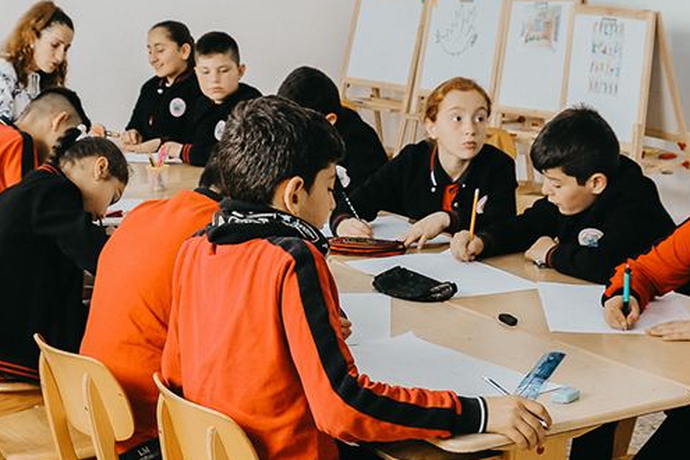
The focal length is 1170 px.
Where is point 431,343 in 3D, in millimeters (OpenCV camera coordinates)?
(184, 241, 2462)

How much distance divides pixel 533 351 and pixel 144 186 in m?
2.43

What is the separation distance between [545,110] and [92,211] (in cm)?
320

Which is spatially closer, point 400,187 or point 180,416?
point 180,416

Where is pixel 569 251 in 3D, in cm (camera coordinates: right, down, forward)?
(59, 6, 305)

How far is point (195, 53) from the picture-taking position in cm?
505

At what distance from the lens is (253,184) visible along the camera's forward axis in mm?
2111

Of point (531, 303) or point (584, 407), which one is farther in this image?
point (531, 303)

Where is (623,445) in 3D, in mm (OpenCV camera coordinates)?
(851, 656, 3501)

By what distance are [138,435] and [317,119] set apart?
832 mm

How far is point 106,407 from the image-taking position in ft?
7.42

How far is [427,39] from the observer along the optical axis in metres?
6.94

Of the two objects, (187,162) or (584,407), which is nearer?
(584,407)

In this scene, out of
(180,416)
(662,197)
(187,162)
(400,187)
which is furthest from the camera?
(662,197)

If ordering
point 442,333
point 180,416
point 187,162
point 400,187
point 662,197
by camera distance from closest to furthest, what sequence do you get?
point 180,416 < point 442,333 < point 400,187 < point 187,162 < point 662,197

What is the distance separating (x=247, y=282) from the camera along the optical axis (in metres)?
2.02

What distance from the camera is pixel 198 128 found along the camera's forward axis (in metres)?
5.13

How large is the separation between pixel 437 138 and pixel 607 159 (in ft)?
2.53

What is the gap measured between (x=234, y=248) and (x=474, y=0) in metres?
4.83

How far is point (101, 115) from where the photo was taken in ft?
23.1

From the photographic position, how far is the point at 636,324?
8.55 feet

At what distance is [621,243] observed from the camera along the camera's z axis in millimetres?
3008

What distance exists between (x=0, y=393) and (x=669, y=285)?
5.67 ft
